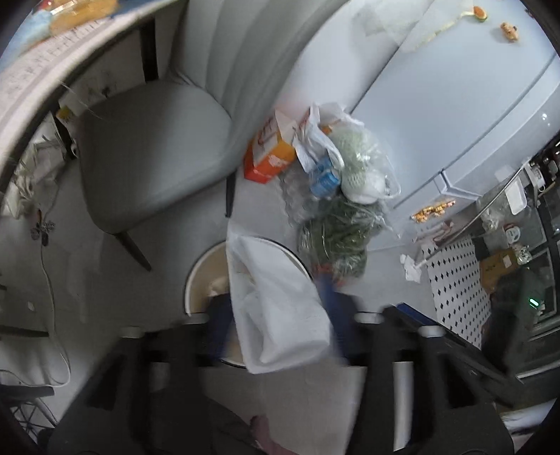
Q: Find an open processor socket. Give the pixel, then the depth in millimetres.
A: I can't answer that: there isn't an open processor socket in the photo.
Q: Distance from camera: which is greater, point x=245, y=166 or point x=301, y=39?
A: That would be point x=245, y=166.
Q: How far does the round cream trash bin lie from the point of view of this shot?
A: Somewhere near 349 mm.
